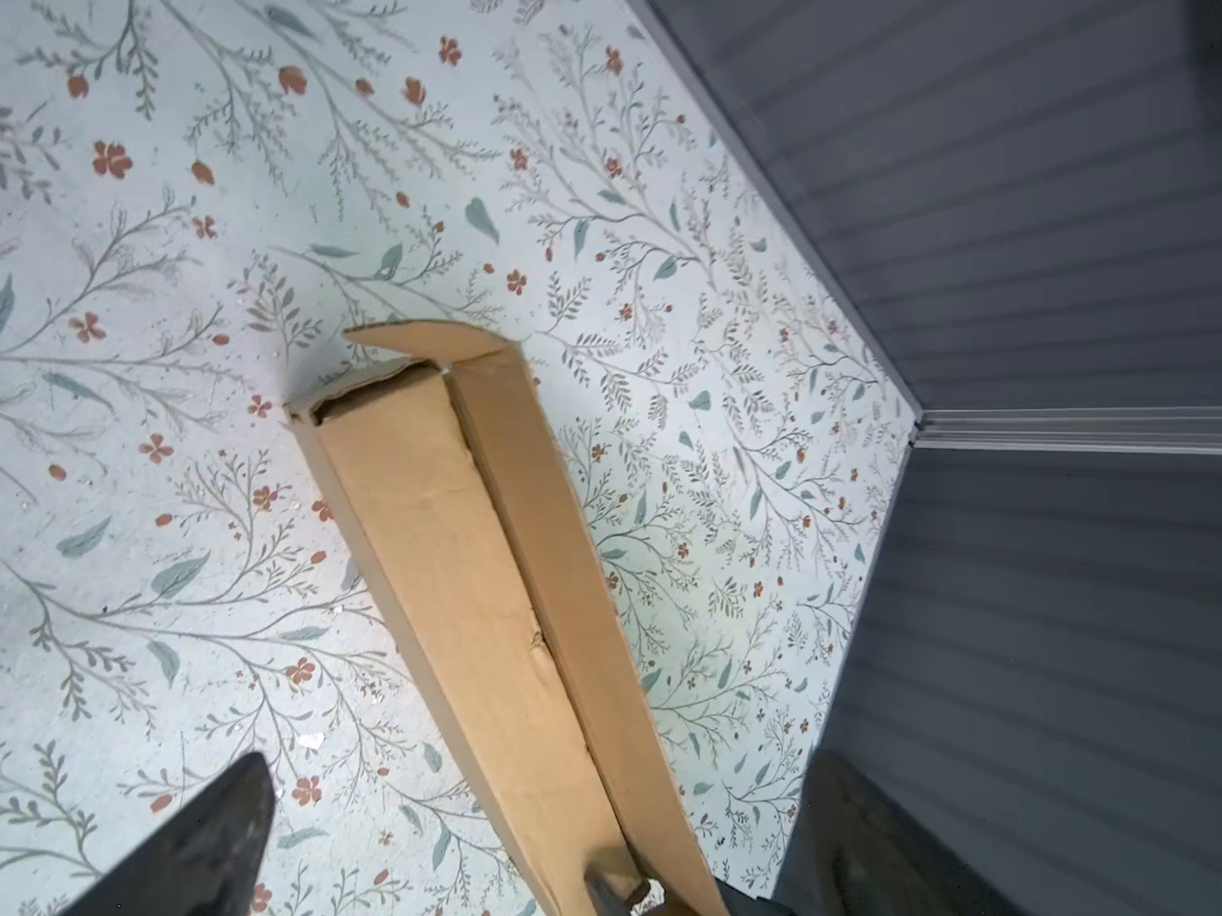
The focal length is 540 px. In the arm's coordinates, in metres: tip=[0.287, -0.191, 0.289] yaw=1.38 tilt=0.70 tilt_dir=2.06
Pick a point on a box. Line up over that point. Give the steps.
Box: at (432, 454)
Where the gripper would land: (278, 550)
Gap right in the picture: about 0.029 m
Gap up in the picture: about 0.054 m
Picture right, in the arm's axes = (cos(yaw), sin(yaw)) = (cos(1.38), sin(1.38)) = (0.190, 0.982)
Picture up, in the arm's axes = (-sin(yaw), cos(yaw)) = (-0.982, 0.190)
Move = gap right * picture right + gap up * picture up = 0.029 * (0.190, 0.982) + 0.054 * (-0.982, 0.190) = (-0.048, 0.039) m
Target = tip + move = (0.287, -0.191) + (-0.048, 0.039) = (0.239, -0.152) m
Distance to move = sqrt((-0.048)^2 + 0.039^2) = 0.062 m
Lined up to begin with (within 0.02 m)? 0.062 >= 0.02, so no
